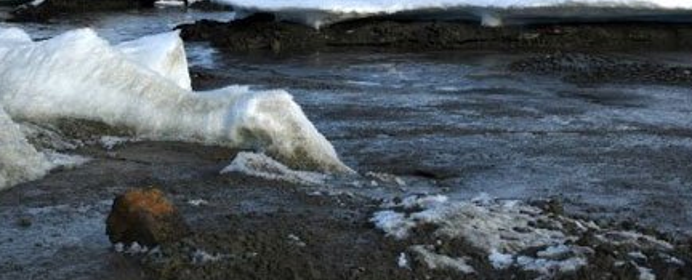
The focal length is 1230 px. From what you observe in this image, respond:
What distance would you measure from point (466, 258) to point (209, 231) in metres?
1.11

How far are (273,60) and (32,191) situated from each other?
220 inches

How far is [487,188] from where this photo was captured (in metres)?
6.50

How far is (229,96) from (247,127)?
36 cm

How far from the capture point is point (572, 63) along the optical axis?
11.1 metres

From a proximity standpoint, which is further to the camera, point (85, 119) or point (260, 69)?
point (260, 69)

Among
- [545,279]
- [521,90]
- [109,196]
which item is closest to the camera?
[545,279]

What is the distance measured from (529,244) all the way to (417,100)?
4.30 meters

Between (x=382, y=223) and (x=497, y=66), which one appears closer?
(x=382, y=223)

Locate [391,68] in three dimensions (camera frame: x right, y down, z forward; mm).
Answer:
(406, -647, 11012)

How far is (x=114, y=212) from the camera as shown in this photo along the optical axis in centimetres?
517

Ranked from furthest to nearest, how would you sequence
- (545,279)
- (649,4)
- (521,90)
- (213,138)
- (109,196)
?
1. (649,4)
2. (521,90)
3. (213,138)
4. (109,196)
5. (545,279)

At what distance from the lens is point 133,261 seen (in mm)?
4974

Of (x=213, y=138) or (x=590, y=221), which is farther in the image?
(x=213, y=138)

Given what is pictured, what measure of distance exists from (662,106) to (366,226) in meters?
4.48

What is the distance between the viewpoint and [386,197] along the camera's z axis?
601cm

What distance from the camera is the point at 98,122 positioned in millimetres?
7420

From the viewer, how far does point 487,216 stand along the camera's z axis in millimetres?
5387

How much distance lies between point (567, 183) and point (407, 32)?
240 inches

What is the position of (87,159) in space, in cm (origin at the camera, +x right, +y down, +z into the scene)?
(-142, 11, 670)

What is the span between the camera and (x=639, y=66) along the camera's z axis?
11.0 meters

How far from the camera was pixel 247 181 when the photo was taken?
6.23m

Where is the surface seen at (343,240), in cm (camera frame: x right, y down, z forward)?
(-1, 43, 523)
